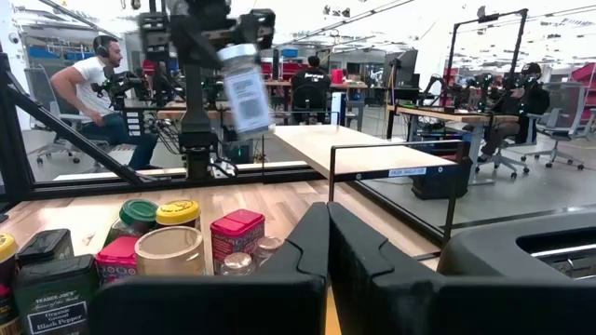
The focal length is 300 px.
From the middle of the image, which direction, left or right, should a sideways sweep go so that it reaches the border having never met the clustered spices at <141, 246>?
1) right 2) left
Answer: 1
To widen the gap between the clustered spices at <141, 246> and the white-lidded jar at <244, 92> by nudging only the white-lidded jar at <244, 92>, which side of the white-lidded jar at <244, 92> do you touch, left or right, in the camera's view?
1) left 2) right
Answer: 1
